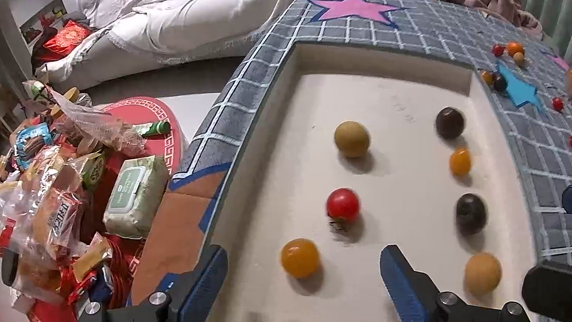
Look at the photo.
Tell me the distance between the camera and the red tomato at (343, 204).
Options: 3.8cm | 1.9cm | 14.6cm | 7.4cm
14.6cm
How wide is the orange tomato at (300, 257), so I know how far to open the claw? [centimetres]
2.2cm
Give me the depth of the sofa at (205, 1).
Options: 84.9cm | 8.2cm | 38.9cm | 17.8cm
84.9cm
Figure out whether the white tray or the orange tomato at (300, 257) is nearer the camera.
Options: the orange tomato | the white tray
the orange tomato
